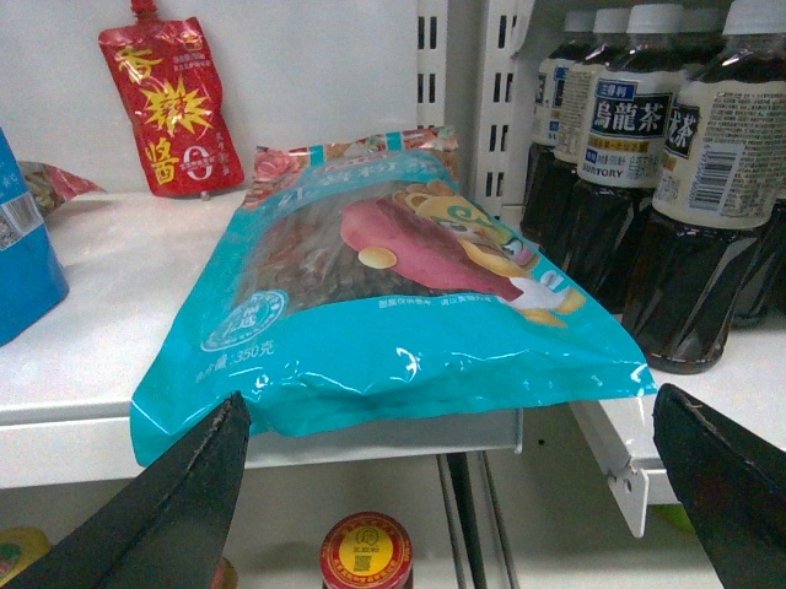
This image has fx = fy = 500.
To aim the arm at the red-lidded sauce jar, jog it 36 mm to the left and 288 mm down.
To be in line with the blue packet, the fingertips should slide 230 mm to the left.
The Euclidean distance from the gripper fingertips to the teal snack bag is 105 mm.
